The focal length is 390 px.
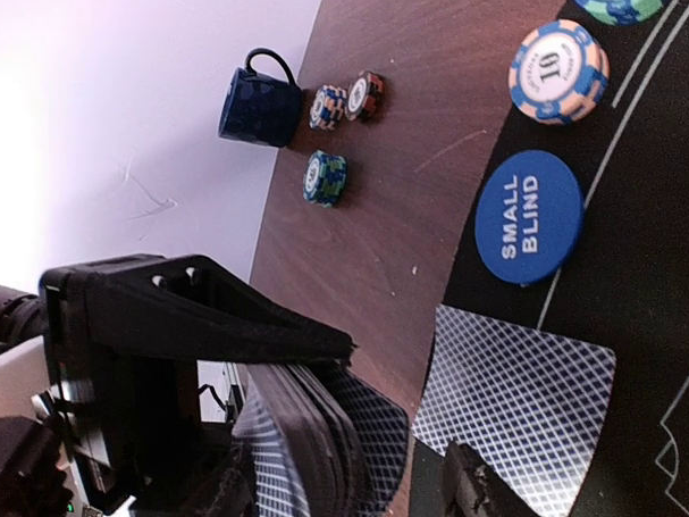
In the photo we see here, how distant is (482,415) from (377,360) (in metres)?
0.087

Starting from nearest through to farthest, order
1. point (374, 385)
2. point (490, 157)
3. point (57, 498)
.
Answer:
point (57, 498) → point (490, 157) → point (374, 385)

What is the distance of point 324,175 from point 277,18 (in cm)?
36.4

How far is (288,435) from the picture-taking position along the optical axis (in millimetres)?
78

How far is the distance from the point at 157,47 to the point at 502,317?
55.5 centimetres

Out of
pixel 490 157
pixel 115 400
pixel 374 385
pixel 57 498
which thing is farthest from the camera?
pixel 374 385

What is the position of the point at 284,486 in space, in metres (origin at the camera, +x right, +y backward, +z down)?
(-0.015, -0.082, 0.056)

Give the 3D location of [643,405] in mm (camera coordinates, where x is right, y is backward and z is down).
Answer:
(82, -79, 40)

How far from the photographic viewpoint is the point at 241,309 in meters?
0.138

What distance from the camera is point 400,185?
0.710ft

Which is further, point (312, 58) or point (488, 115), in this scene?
point (312, 58)

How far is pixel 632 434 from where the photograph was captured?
0.079 meters

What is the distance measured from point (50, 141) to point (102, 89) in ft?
0.367

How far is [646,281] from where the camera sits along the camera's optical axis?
8.5cm

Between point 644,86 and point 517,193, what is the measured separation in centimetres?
6.1

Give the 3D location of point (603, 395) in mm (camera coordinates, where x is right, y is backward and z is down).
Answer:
(75, -89, 40)

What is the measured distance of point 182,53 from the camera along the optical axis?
1.517ft

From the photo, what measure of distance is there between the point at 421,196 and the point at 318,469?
0.492 feet

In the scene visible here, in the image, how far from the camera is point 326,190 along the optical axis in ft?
0.933

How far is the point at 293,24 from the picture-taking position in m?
0.493

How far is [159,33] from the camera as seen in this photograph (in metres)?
0.442

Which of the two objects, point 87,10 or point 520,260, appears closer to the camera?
point 520,260
